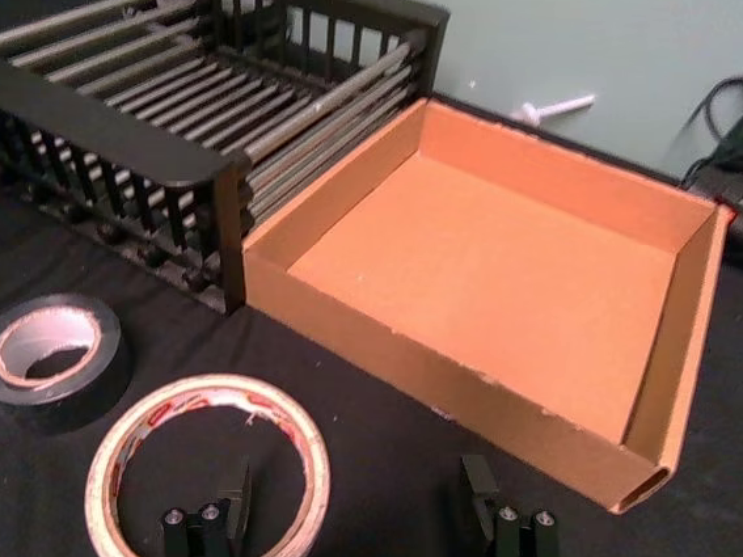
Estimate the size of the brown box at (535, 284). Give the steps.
Actual size ≈ 20.2 cm
Edges: (333, 169), (695, 376)
Size in pixels = √((695 − 333)² + (376 − 169)²) = 417 px
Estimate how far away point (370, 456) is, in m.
0.218
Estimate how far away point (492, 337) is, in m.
0.268
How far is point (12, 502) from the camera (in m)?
0.196
